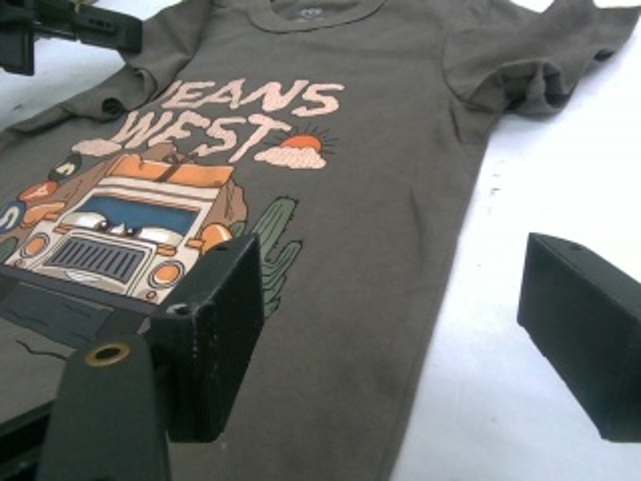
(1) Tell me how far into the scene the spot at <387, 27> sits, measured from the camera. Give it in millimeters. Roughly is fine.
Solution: 305
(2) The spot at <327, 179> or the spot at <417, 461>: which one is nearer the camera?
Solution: spot at <417, 461>
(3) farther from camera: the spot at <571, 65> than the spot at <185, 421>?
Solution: Yes
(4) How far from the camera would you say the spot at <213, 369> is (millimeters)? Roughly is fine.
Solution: 75
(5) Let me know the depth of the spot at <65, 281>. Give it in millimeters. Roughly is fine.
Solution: 211
